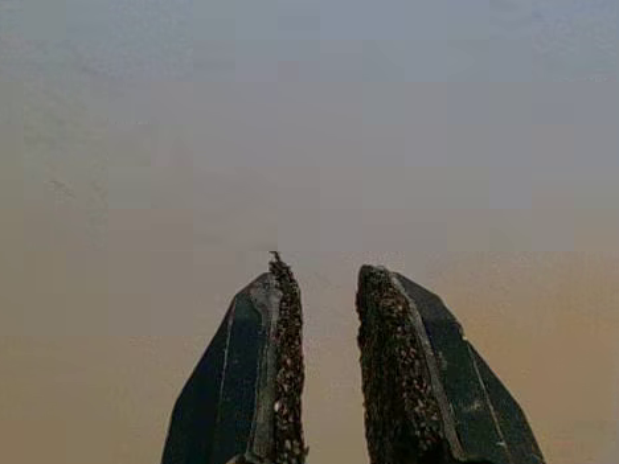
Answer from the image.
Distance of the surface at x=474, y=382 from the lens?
7.8cm.
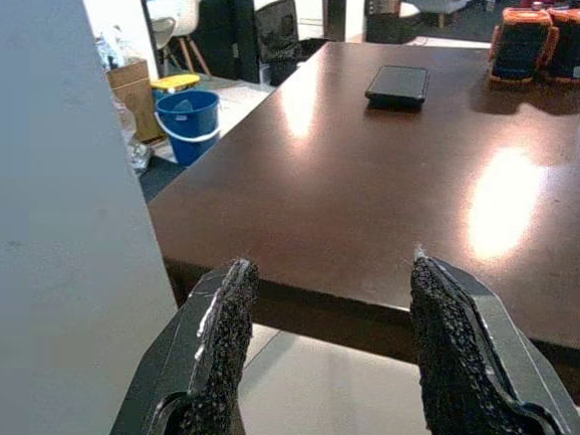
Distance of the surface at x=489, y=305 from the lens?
8.1cm.
